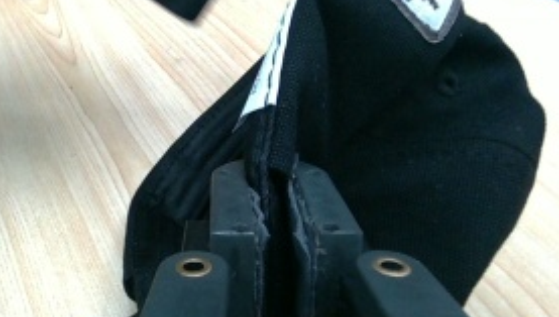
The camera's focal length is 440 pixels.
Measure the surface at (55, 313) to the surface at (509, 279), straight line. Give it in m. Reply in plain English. Going straight from the surface at (55, 313) to the surface at (509, 279) covers 0.216m.
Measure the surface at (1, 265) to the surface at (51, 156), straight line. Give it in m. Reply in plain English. Going straight from the surface at (1, 265) to the surface at (51, 156) covers 0.072m.
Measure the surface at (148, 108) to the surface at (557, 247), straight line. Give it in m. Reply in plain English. Going straight from the surface at (148, 108) to the surface at (557, 247) covers 0.248m.
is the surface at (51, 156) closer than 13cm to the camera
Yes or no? no
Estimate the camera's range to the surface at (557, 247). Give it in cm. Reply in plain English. Measured from the camera, the surface at (557, 247) is 25.1cm away.
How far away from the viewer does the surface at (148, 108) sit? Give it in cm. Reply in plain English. The surface at (148, 108) lies at roughly 27.9cm from the camera.
